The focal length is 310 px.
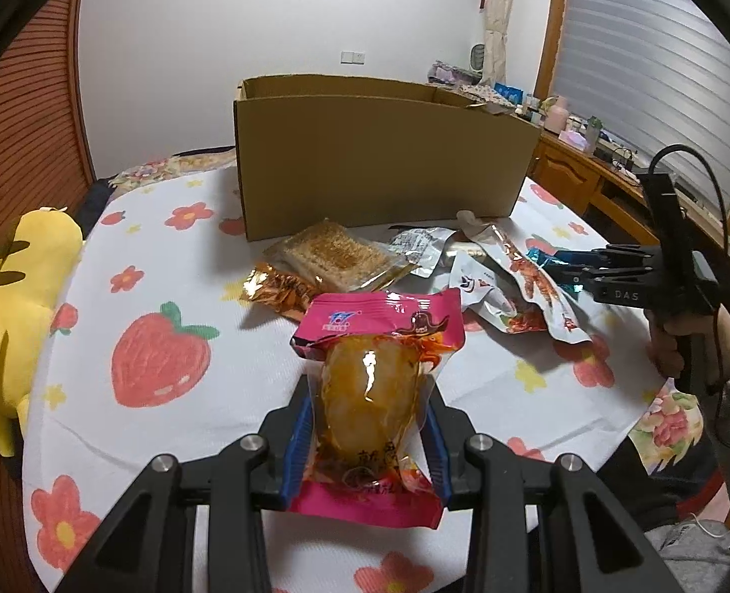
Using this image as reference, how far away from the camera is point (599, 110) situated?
1.155 meters

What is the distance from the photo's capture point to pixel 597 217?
1178 millimetres

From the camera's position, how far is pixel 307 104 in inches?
7.23

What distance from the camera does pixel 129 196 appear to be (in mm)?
310

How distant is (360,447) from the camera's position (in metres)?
0.087

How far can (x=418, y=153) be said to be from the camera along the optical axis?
0.244 meters

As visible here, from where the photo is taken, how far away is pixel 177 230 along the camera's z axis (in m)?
0.257

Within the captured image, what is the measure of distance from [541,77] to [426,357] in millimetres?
2238

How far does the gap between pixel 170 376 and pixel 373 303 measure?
0.127 m

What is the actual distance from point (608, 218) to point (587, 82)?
0.906 metres

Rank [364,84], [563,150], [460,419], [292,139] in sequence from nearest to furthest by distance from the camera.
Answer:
[460,419], [292,139], [364,84], [563,150]

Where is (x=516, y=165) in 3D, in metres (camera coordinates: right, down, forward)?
(0.166, -0.146, 0.288)

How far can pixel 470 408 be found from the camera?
0.527 feet

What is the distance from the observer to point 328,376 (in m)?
0.102

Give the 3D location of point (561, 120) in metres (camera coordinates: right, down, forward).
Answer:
(1.086, -0.988, 1.246)

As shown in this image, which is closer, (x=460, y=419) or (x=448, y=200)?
(x=460, y=419)

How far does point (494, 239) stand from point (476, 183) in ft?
0.217

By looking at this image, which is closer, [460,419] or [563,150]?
[460,419]

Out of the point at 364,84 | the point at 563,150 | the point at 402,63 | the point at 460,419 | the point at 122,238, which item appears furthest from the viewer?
the point at 402,63

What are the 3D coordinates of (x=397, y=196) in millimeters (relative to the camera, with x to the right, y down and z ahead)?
(29, -92, 272)

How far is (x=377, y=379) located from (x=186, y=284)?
18.2 centimetres

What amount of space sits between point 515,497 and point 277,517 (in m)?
0.107

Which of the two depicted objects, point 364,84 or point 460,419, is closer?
point 460,419
